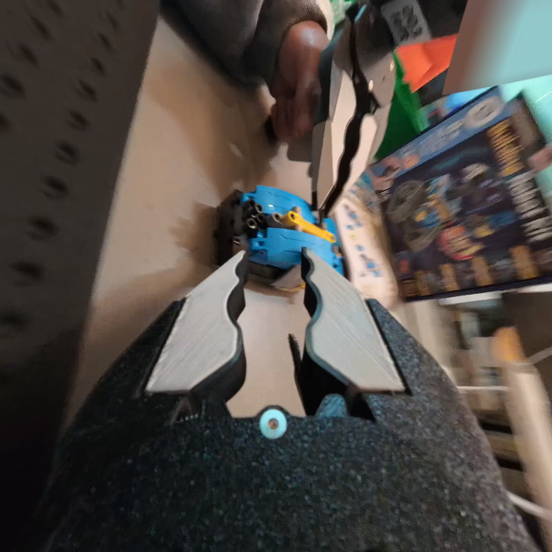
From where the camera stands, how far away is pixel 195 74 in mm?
219

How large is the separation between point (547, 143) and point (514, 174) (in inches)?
1.83

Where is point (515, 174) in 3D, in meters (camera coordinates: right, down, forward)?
(0.356, -0.151, 0.343)

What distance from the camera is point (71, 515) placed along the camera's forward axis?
0.040 metres

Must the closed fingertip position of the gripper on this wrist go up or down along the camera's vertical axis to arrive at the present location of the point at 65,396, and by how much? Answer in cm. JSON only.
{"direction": "down", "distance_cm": 7.1}

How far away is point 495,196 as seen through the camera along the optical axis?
35.9cm

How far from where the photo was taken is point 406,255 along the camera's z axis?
45.4cm

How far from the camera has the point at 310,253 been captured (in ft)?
0.415

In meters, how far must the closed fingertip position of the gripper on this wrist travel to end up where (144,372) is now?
0.103

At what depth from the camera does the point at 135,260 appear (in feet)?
0.482

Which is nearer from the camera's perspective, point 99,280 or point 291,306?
point 99,280

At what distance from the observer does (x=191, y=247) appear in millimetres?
176

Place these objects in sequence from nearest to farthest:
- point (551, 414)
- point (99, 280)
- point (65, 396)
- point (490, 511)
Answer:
point (490, 511) → point (65, 396) → point (99, 280) → point (551, 414)

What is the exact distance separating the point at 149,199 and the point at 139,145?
0.136 feet

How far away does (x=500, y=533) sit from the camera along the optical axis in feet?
0.132

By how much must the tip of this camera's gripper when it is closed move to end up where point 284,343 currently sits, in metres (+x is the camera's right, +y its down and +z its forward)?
(0.009, 0.078, 0.065)

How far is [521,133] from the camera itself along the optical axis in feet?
1.131

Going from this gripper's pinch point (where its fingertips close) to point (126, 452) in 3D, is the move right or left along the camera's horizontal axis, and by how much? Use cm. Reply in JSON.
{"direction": "left", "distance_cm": 2.9}

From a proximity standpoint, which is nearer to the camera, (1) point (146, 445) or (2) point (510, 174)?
(1) point (146, 445)

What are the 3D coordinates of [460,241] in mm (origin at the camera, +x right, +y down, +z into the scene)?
(309, -58, 388)

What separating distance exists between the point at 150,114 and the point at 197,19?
0.112 metres

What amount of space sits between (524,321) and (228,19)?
0.536 metres

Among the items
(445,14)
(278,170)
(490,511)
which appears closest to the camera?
(490,511)

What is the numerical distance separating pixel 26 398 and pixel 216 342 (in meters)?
0.087

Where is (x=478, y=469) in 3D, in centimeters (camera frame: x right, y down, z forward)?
(4.2, 4.0, 4.8)

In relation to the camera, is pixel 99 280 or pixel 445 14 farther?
pixel 445 14

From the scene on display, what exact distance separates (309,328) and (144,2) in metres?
0.269
